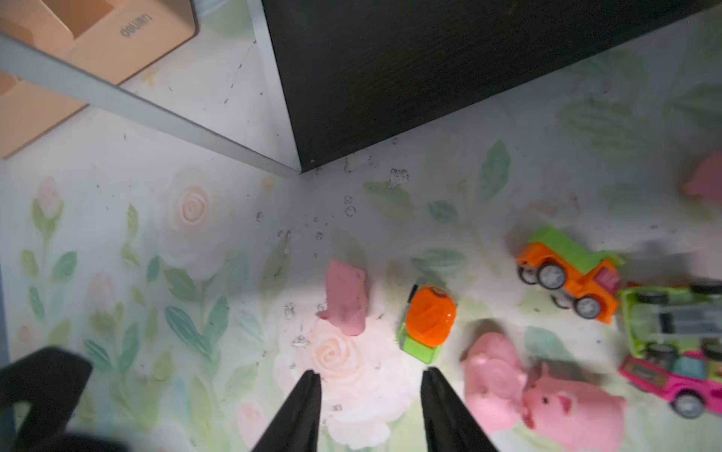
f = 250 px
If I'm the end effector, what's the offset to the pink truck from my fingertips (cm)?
Right 14.6 cm, then down 2.8 cm, then forward 2.1 cm.
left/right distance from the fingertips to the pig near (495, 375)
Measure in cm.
Right 7.4 cm.
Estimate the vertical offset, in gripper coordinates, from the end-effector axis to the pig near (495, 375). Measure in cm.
Down 4.4 cm.
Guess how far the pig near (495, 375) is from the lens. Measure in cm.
14.4 cm.
